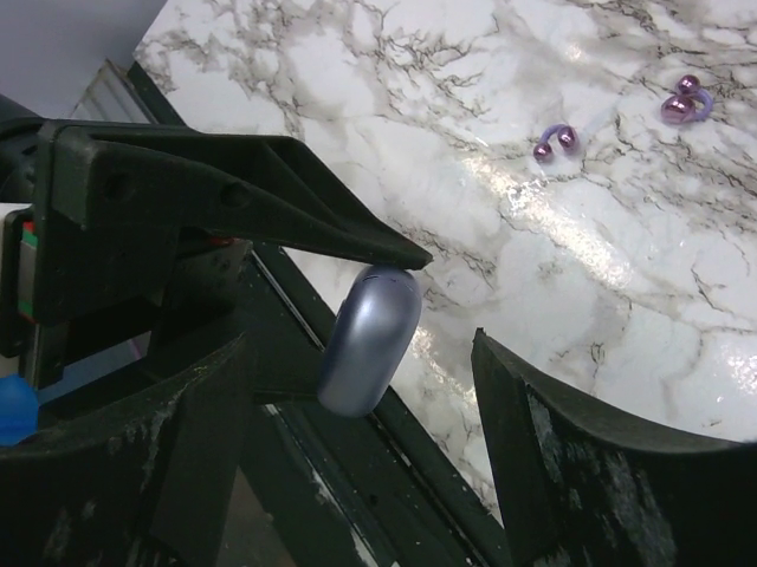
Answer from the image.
[request] My fingers vs the glossy purple earbud @ (x=679, y=109): how far apart, left to right? (Unit: centimeters)
[reply] 18.9 centimetres right
[request] Looking down the gripper's axis, how far ahead of the tips is the glossy purple earbud @ (x=679, y=109)? (Unit: centimeters)
[reply] roughly 18.0 centimetres
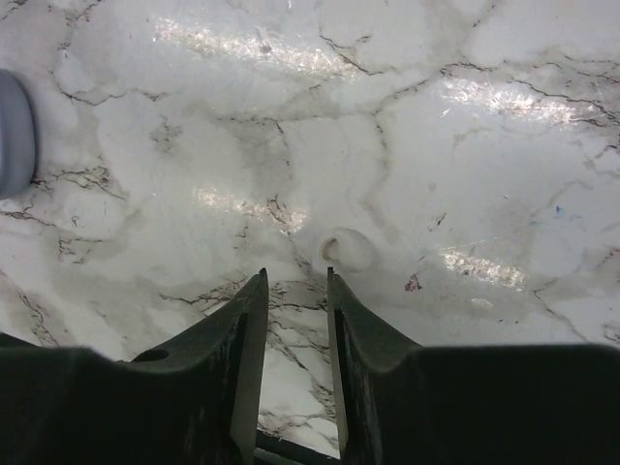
[request] My fingers vs the marble @ (x=418, y=145): how far apart, left to right? (Unit: centimeters)
[reply] 4.9 centimetres right
[request] Looking down the gripper's axis, how far ahead of the tips is the marble @ (x=418, y=145)? (Unit: centimeters)
[reply] roughly 4.5 centimetres
